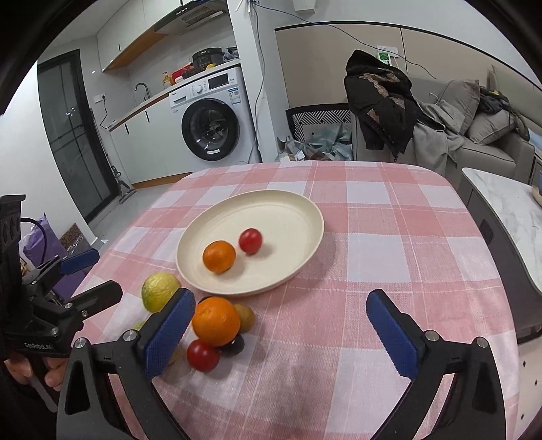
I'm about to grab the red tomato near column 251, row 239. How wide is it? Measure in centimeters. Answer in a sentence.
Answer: The estimated width of the red tomato near column 251, row 239 is 2.8 cm.
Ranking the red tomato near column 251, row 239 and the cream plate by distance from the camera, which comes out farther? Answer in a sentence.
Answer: Of the red tomato near column 251, row 239 and the cream plate, the more distant from the viewpoint is the cream plate.
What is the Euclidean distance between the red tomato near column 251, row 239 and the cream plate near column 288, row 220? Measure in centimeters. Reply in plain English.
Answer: Straight-line distance, the red tomato near column 251, row 239 to the cream plate near column 288, row 220: 7.4 cm.
